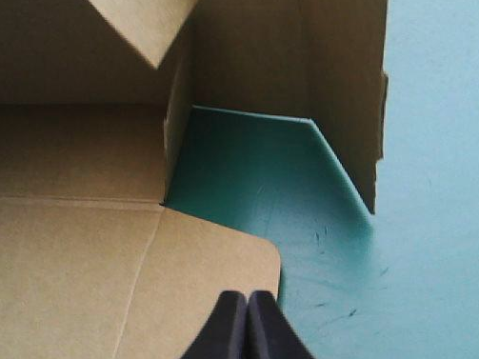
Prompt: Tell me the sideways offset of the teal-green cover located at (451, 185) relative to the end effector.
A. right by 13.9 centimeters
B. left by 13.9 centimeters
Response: A

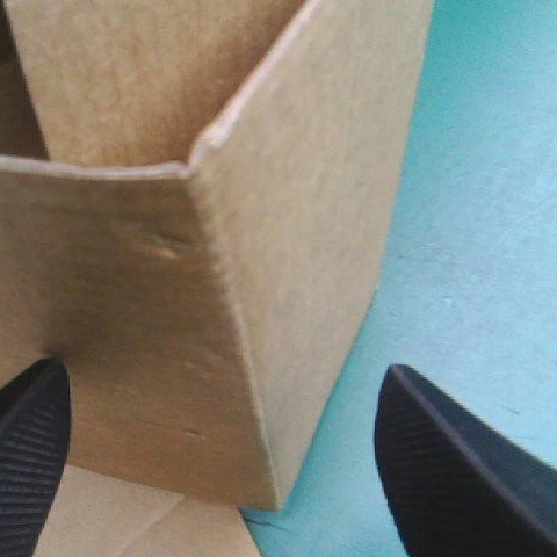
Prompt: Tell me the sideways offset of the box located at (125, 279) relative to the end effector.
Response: Left by 1.5 centimeters

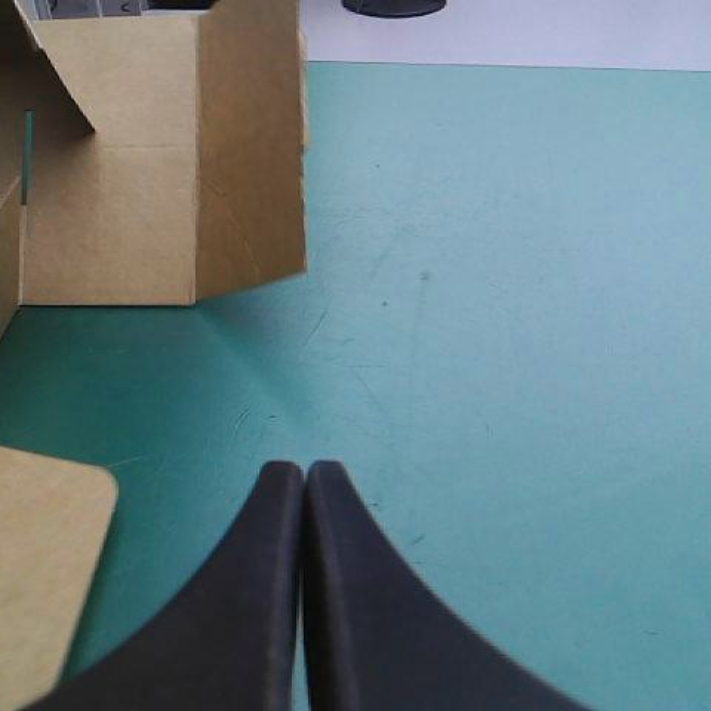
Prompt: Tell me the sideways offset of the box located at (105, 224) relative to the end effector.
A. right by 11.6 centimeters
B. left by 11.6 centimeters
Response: B

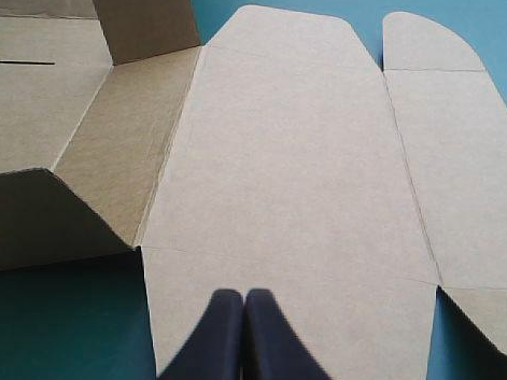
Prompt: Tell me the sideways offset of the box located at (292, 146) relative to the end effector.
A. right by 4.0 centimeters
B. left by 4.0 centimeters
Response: A

